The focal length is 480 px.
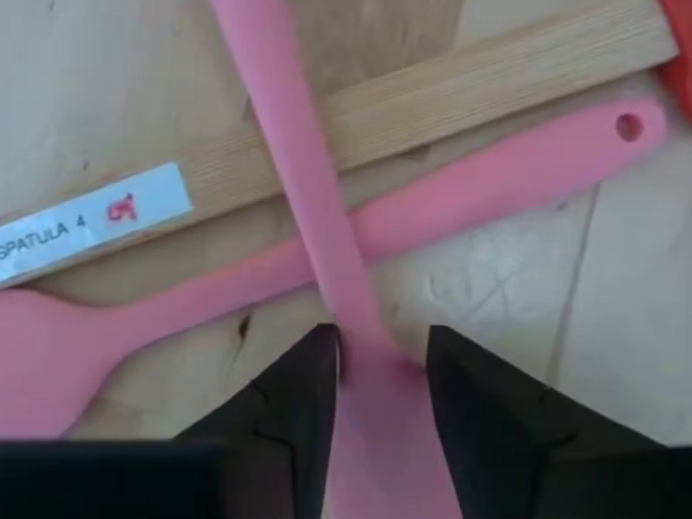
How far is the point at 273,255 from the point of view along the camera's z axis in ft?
0.375

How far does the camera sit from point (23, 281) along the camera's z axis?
0.376 feet

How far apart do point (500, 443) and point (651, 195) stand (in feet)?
0.284

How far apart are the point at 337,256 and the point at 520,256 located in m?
0.046

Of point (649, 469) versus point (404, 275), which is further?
point (404, 275)

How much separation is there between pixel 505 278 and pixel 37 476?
105 millimetres

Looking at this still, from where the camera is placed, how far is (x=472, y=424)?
7.5 centimetres

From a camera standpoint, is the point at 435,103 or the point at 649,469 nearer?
the point at 649,469

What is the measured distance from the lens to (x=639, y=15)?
11.4cm

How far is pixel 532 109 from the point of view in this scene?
11.9 centimetres

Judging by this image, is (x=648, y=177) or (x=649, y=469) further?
(x=648, y=177)

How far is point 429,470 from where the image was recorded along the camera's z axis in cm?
11.1

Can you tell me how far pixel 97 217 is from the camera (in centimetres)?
10.9

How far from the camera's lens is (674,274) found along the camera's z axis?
12.0 centimetres

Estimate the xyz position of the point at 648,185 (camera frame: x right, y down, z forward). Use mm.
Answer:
(74, -18, 120)

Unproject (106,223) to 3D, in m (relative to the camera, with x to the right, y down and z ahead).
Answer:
(-0.055, -0.008, 0.110)

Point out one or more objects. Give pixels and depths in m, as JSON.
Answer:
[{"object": "pink spatula", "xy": [457, 194], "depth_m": 0.116}, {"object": "wooden-handled spatula", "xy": [353, 118], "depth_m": 0.115}]

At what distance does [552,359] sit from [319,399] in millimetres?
71
